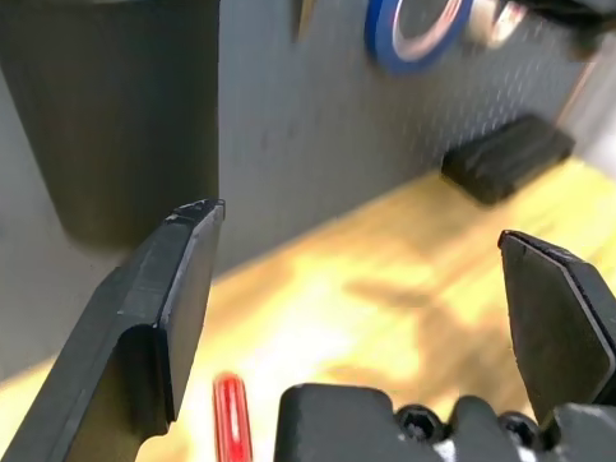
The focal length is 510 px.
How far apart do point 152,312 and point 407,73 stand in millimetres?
351

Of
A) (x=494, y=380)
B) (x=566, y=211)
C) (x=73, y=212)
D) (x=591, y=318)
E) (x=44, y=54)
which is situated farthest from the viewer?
(x=566, y=211)

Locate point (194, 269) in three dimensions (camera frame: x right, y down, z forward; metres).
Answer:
(-0.023, 0.008, 0.102)

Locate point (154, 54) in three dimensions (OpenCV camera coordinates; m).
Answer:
(-0.044, -0.051, 0.144)

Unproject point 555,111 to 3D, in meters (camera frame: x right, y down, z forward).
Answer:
(0.352, -0.170, 0.687)

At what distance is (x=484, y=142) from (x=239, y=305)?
13.43 inches

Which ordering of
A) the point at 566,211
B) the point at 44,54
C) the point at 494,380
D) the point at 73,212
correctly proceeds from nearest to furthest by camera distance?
the point at 44,54
the point at 73,212
the point at 494,380
the point at 566,211

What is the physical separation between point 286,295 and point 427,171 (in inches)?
8.12

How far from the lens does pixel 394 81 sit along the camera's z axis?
400 millimetres

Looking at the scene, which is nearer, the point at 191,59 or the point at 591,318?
the point at 591,318

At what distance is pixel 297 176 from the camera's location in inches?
15.25

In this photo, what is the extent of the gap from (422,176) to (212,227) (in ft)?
1.446

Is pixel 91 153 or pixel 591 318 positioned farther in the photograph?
pixel 91 153

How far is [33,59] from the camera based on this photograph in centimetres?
14.1

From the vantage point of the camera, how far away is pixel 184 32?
14.6 centimetres

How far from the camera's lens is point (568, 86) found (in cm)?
66.8

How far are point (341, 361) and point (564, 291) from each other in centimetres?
32.5

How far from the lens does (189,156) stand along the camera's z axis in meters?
0.174

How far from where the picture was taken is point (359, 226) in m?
0.512

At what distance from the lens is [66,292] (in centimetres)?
30.8

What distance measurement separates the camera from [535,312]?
0.333 ft

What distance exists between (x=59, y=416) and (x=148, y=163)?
0.364 ft
